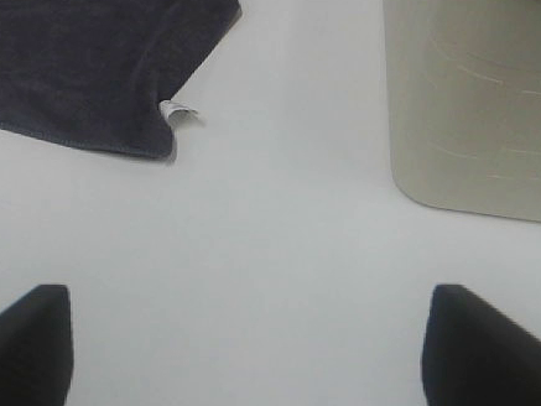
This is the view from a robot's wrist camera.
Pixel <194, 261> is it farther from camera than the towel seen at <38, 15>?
No

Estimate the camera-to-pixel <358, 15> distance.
~59.1 cm

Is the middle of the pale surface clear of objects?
Yes, it's clear.

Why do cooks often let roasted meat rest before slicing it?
Resting helps the meat keep more of its juices when it is cut.

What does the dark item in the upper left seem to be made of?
Soft fabric

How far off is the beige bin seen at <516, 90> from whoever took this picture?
~35.3 cm

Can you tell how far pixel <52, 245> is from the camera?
~40.7 cm

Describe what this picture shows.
A pale, smooth surface has a dark cloth with a small white tag at the upper left and part of a beige object with a rounded corner at the upper right, with two dark gripper fingers at the bottom.

